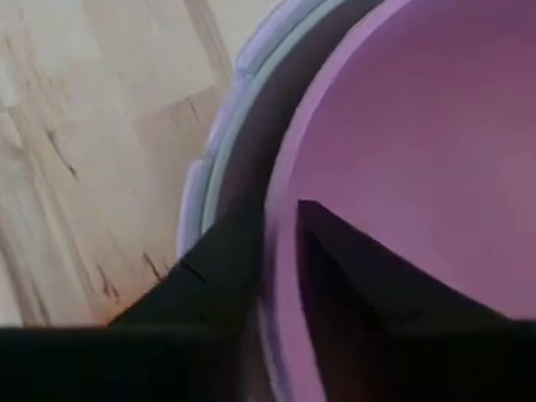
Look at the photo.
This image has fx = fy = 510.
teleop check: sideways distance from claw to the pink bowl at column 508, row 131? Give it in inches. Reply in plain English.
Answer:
The sideways correction needed to align the end effector with the pink bowl at column 508, row 131 is 2.5 in right.
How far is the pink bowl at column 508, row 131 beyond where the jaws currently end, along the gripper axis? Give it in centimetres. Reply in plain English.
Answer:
The axial distance from the jaws to the pink bowl at column 508, row 131 is 3.0 cm.
